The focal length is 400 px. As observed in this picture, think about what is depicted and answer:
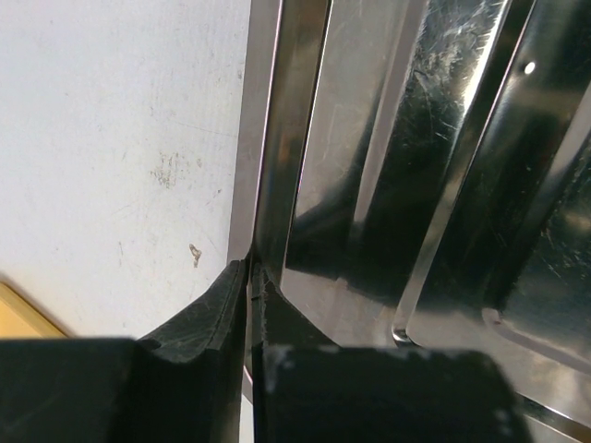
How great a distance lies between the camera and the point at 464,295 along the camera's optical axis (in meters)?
0.13

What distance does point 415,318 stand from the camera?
14.0cm

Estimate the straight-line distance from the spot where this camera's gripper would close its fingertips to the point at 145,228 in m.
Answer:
0.07

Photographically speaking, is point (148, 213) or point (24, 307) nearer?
point (148, 213)

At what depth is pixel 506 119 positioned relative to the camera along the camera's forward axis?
0.346ft

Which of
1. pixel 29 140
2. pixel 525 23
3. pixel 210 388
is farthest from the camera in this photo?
pixel 29 140

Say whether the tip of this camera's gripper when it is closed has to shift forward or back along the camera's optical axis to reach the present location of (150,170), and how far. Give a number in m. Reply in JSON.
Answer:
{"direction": "forward", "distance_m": 0.021}

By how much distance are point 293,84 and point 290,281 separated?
0.07 metres

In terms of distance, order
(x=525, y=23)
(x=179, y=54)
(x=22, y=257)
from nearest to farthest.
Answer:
1. (x=525, y=23)
2. (x=179, y=54)
3. (x=22, y=257)

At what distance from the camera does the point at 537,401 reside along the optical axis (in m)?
0.13

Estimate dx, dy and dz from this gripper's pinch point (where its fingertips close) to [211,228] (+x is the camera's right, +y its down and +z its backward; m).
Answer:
(-0.019, -0.016, -0.017)

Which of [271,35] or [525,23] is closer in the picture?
[525,23]

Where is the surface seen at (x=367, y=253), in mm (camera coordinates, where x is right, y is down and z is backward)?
(24, 11, -137)

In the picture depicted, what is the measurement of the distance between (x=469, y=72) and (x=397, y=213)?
0.144 ft

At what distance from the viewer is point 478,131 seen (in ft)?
0.36

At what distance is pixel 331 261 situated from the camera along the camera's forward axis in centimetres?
14.3

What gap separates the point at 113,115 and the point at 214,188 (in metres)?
0.06

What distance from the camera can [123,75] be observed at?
157mm

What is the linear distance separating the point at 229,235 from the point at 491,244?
89 mm

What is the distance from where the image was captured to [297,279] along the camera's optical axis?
0.15 meters

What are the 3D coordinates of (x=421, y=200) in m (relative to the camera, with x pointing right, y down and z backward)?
(0.037, -0.006, -0.123)

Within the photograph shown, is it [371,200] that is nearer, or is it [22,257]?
[371,200]

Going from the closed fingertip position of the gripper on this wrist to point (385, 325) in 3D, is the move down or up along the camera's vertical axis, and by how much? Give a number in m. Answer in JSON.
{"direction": "down", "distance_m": 0.019}

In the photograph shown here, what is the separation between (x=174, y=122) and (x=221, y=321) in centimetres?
9.4

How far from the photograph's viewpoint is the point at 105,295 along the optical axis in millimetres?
225

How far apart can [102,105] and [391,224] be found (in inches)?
5.21

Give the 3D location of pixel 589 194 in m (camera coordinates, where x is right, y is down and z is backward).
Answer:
(0.073, -0.007, -0.104)
